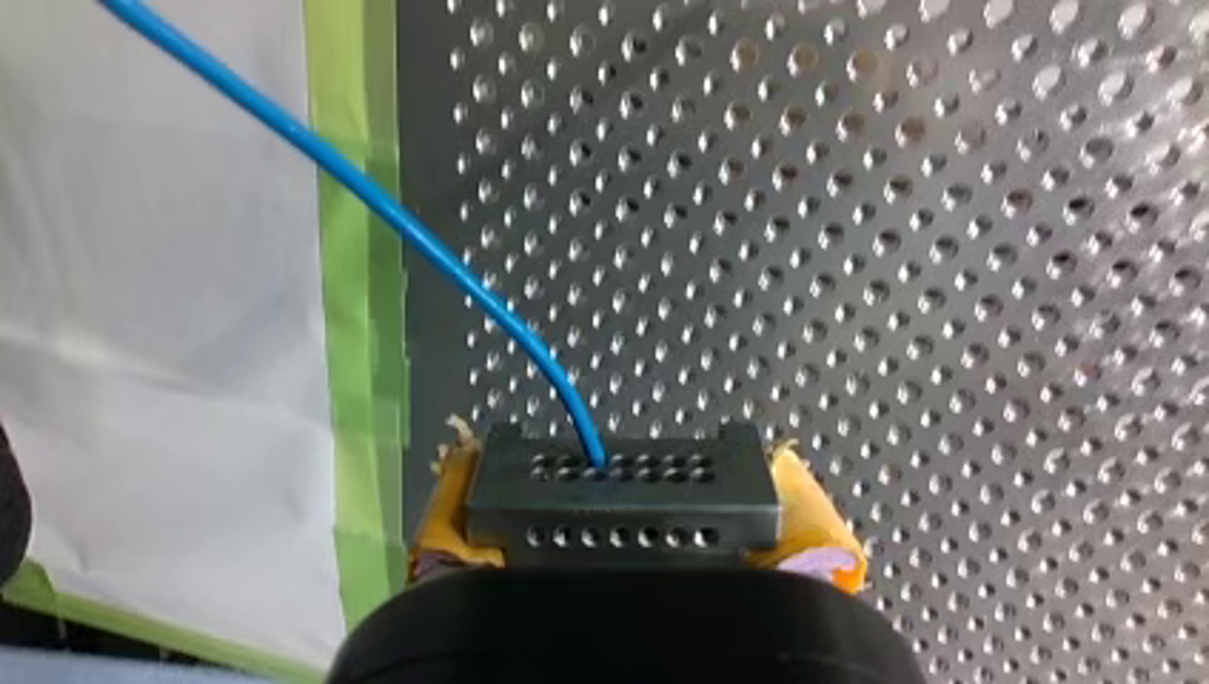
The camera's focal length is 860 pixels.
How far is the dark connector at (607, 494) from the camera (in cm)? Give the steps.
Actual size ≈ 4.1 cm
Edges: (469, 494), (774, 494)
Size in pixels = 774 - 469 = 305 px
Distance = focal length · actual size / size in pixels = 860 · 4.1 / 305 = 11.6 cm
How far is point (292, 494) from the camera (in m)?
0.478
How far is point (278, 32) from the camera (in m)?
0.352
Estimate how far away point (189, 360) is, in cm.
46.1
